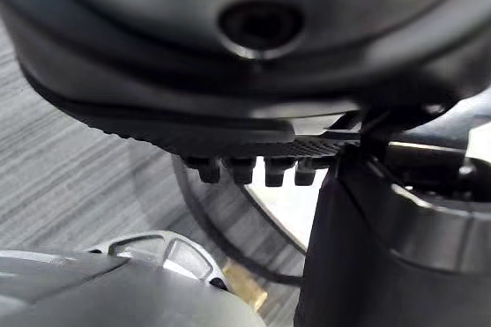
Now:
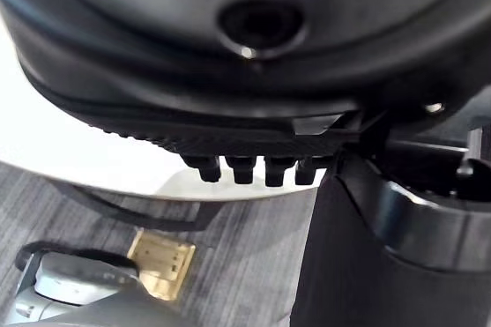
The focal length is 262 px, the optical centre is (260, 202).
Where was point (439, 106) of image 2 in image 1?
moved
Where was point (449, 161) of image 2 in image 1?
on the gripper
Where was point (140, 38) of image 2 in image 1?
on the gripper
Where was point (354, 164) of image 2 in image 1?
on the gripper
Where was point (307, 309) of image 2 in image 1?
on the gripper
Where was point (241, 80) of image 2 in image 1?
on the gripper
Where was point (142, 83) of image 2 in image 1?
on the gripper
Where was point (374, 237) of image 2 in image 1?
on the gripper
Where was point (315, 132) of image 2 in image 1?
on the gripper
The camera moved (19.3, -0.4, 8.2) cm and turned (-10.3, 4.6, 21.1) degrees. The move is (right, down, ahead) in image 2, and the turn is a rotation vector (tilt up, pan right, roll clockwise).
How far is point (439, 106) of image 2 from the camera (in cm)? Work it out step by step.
Same point in image 1: it moved, so can't triangulate
Depth by eye ≈ 5.0 cm
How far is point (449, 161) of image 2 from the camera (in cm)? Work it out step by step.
Same point in image 1: it moves with the camera, so can't triangulate
Depth by eye ≈ 5.2 cm
